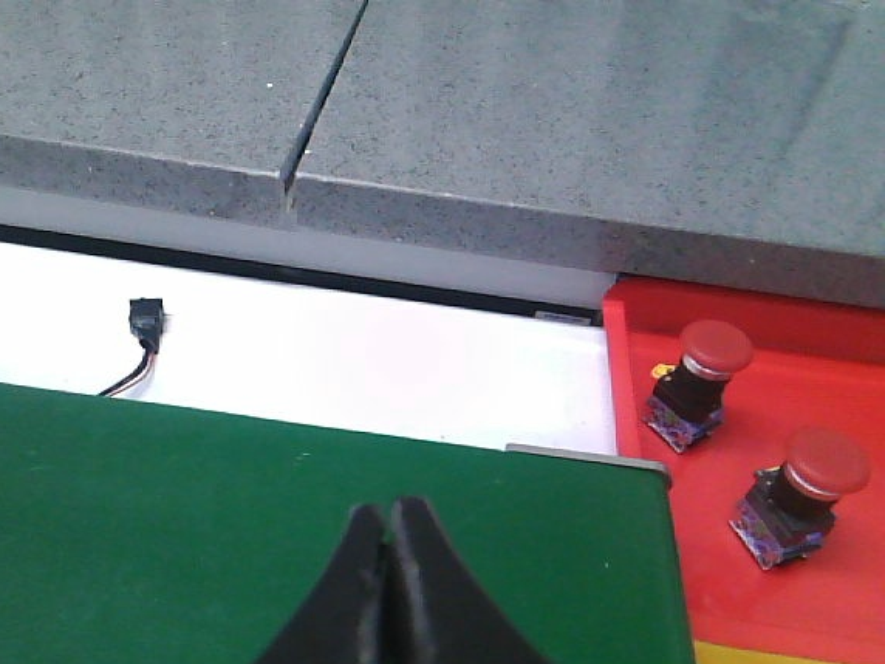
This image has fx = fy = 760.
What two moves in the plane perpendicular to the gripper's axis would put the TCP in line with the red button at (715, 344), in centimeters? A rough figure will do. Right by 17 cm, then down by 7 cm.
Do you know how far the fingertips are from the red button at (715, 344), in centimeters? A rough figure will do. Approximately 34 cm.
